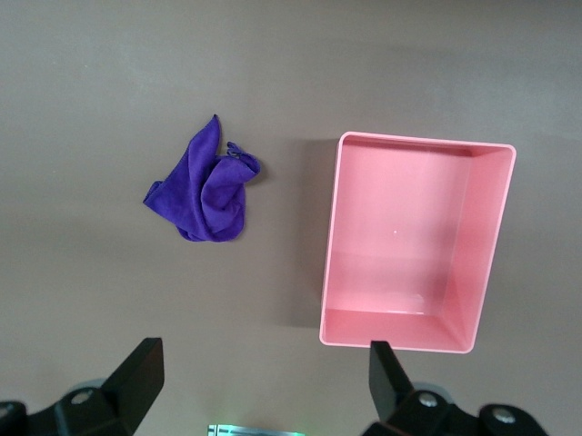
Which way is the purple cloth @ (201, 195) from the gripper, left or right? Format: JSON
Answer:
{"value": "left"}
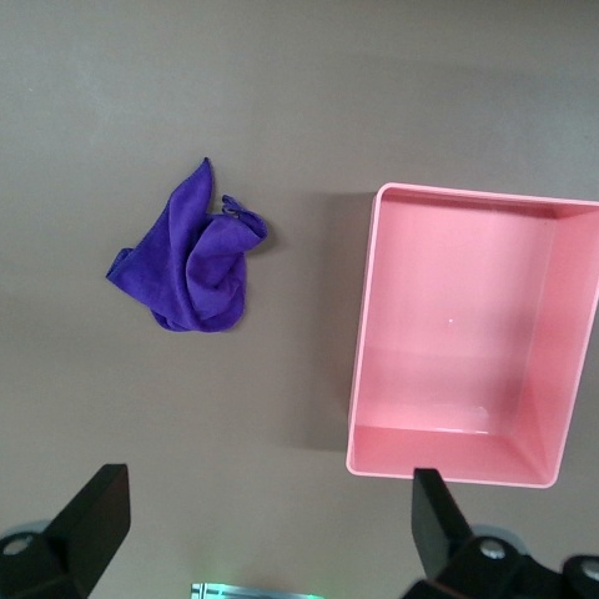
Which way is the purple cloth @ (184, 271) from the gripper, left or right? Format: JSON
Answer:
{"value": "left"}
